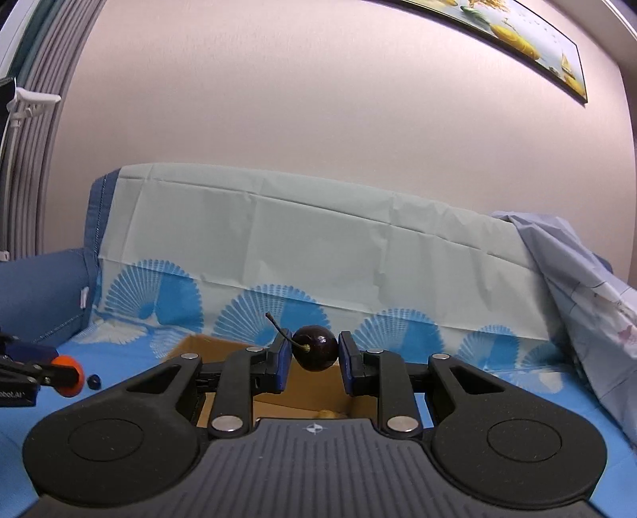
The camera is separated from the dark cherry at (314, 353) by 12.4cm.
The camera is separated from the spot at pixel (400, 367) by 8.7cm.
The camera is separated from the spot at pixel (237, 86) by 77.8cm.
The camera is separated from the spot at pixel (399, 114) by 82.1cm.
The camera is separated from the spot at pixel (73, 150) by 75.4cm.
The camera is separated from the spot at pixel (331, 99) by 80.4cm.
